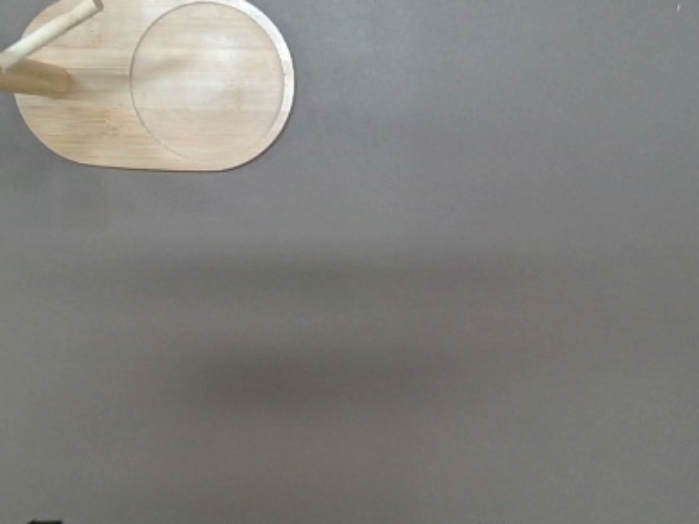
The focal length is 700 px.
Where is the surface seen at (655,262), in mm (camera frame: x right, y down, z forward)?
(250, 1, 579)

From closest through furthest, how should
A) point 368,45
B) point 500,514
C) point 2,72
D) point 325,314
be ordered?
point 2,72 → point 368,45 → point 325,314 → point 500,514

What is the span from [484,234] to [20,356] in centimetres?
40.3

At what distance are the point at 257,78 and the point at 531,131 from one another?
218 mm

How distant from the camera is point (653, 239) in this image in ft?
1.887

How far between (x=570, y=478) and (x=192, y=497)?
1.098ft

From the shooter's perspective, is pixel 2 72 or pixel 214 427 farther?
pixel 214 427

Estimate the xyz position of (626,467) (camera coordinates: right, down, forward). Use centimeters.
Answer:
(24.2, 18.0, 61.6)

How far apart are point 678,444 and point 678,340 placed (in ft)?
0.314

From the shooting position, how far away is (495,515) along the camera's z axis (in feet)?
2.038

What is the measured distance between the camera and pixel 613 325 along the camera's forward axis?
1.933 feet

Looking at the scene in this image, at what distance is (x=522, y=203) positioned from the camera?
1.855 ft

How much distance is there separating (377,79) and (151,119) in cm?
17.8

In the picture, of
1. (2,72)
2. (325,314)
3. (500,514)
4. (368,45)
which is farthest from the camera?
(500,514)

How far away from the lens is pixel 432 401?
59.7 centimetres

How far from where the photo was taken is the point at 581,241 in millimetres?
573

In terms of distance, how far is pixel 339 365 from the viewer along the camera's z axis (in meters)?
0.588

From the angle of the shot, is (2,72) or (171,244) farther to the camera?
(171,244)

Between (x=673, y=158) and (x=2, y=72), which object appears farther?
(x=673, y=158)

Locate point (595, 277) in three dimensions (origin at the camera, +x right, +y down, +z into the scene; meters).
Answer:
(0.202, 0.013, 0.580)

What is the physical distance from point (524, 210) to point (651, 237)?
0.107m

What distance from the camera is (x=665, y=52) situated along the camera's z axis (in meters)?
0.546

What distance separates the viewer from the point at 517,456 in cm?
61.0
